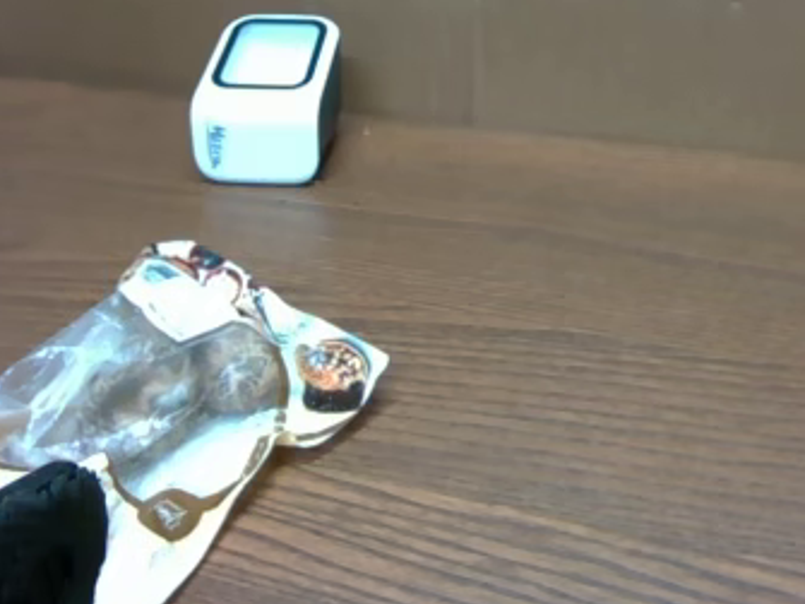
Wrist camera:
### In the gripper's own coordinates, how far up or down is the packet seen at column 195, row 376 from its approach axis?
4.9 inches down

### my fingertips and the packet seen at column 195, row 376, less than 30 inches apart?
Yes

